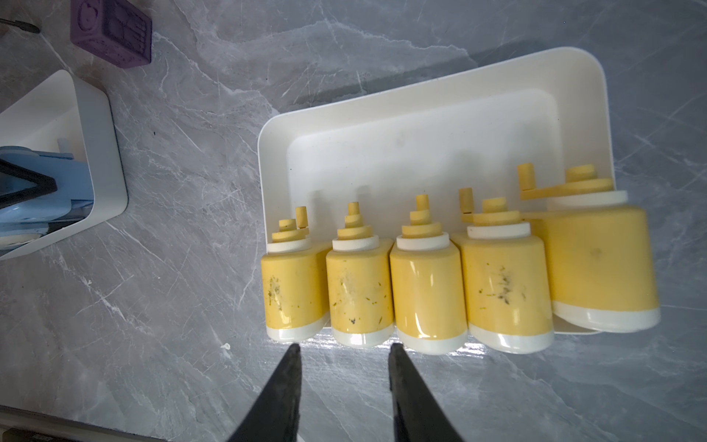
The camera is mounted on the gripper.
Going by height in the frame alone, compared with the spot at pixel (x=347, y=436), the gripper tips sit higher.
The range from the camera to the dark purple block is 29.2 cm.
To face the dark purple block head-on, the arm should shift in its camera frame up.
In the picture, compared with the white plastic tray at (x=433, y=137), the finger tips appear lower.
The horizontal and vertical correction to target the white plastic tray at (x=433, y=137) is 8.0 cm right and 4.6 cm up.
